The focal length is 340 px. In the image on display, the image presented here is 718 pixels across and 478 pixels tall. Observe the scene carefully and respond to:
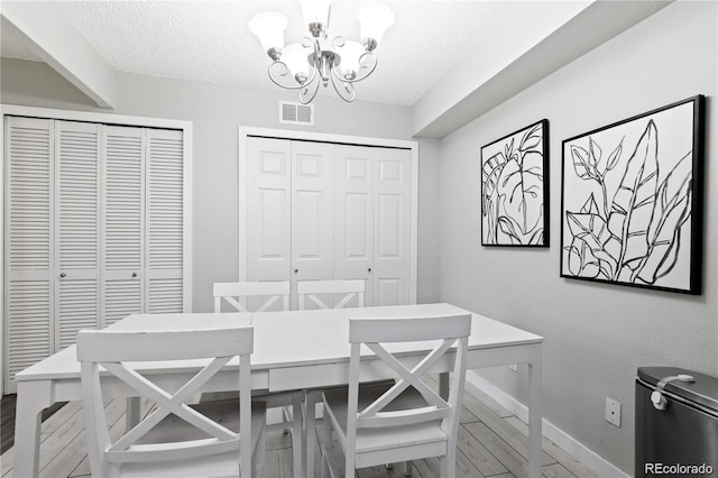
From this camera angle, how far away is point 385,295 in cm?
337

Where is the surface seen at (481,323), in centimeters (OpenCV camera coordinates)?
(66, 45, 185)

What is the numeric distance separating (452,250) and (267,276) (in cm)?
172

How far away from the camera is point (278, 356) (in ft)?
4.37

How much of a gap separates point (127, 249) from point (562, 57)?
334 cm

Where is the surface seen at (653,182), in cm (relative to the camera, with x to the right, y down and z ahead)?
(130, -25, 152)

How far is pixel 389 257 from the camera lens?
338 centimetres

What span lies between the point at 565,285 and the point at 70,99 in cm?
374

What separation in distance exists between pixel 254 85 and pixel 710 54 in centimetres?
287

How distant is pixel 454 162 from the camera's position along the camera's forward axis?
323cm

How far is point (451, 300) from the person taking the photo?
3258 millimetres

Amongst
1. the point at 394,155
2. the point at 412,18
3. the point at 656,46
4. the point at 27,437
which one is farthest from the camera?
the point at 394,155

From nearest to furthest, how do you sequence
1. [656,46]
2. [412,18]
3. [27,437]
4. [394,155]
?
[27,437] → [656,46] → [412,18] → [394,155]

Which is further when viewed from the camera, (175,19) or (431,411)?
(175,19)

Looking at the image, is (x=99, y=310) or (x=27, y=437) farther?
(x=99, y=310)

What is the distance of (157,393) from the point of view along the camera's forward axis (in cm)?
105

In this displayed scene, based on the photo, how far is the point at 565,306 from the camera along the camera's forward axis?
2010mm

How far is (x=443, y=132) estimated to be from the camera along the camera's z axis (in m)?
3.32

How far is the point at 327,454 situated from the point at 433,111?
8.56 ft

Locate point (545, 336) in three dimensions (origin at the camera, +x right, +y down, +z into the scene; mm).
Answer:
(1168, 607, 2156)

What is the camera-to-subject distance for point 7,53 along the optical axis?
2.51m

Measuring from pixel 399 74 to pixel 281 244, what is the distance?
1743 millimetres

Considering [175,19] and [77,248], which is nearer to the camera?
[175,19]
